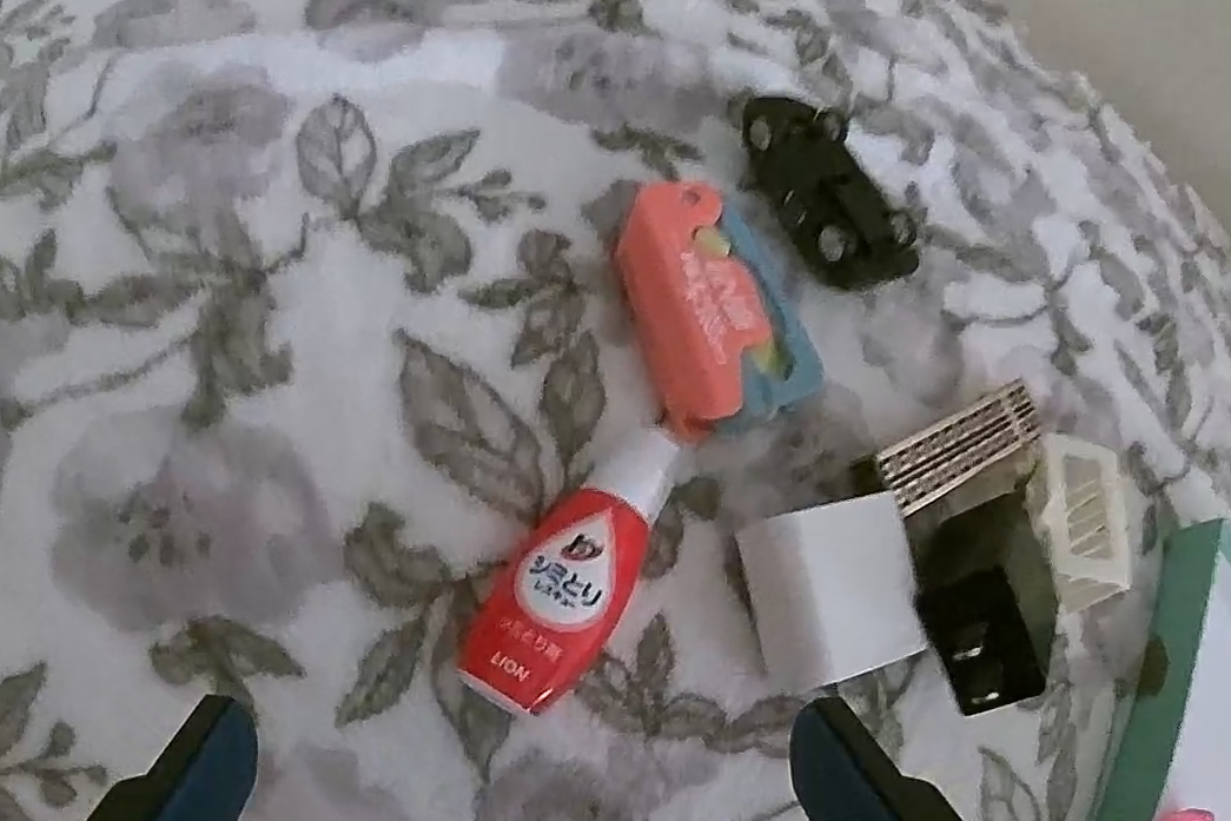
In the photo, the red bottle appears, relative to the floral cloth at (112, 306), more to the right.
the on-screen vertical direction for getting the floral cloth at (112, 306) to the red bottle is down
